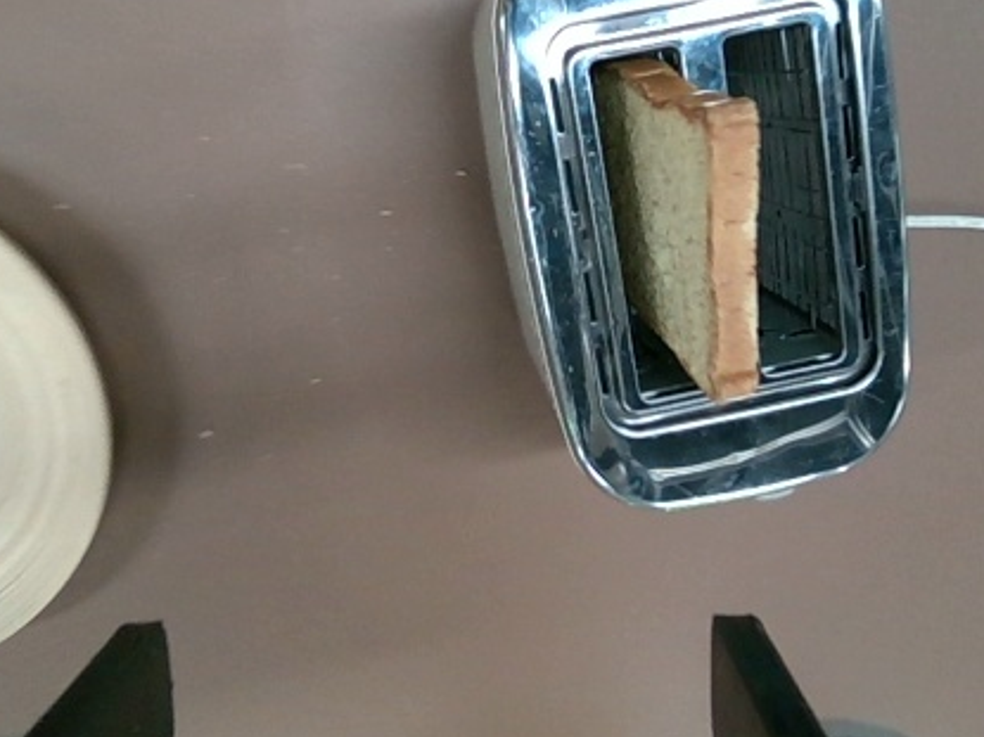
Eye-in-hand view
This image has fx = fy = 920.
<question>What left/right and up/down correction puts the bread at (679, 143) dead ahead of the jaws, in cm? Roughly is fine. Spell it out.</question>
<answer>right: seven centimetres, up: ten centimetres</answer>
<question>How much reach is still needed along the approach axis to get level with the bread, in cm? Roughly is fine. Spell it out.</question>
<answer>seventeen centimetres</answer>
